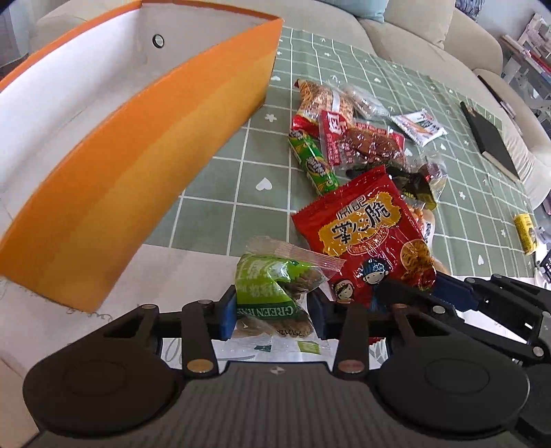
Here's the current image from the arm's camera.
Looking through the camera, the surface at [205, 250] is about 19.9 cm away.
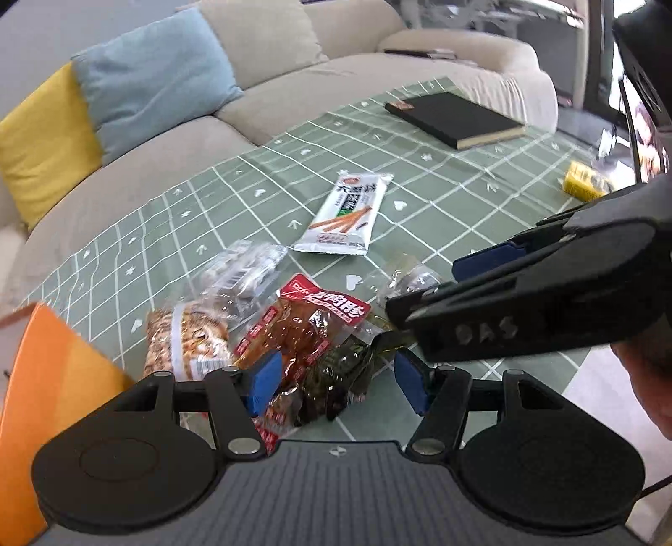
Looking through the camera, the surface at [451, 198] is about 29.9 cm away.
